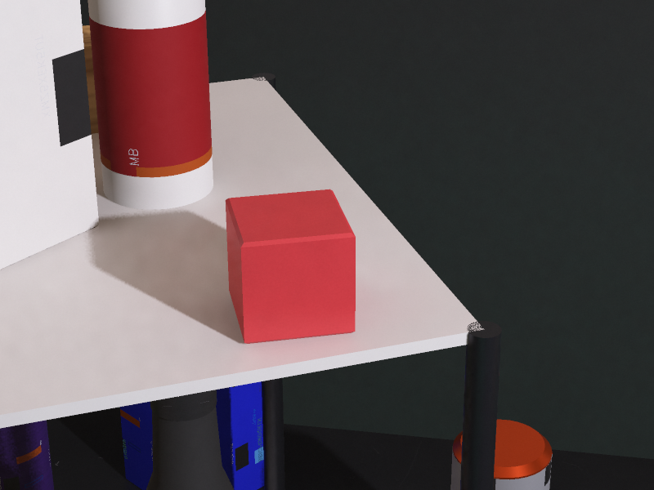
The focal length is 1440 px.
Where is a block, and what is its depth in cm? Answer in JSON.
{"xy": [291, 265], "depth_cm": 49.7}
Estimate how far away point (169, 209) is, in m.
0.611
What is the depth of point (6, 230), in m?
0.557
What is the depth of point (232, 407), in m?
0.911
